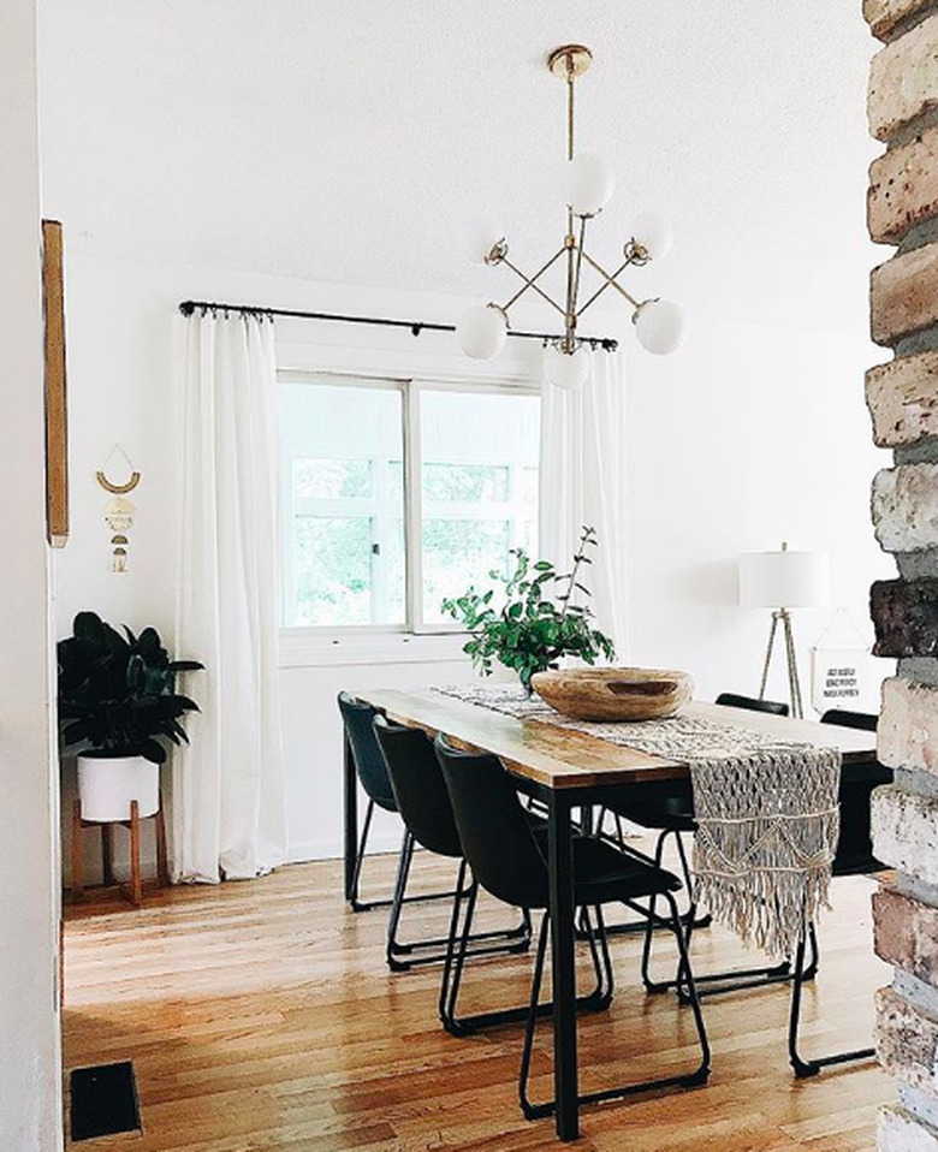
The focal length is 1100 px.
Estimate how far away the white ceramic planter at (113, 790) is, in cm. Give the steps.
Opposite edges: (77, 790), (160, 790)
True size ≈ 30.3 cm
Apparent size = 160 - 77 = 83 px
Depth = focal length * true size / apparent size = 1100 * 30.3 / 83 = 401.6 cm
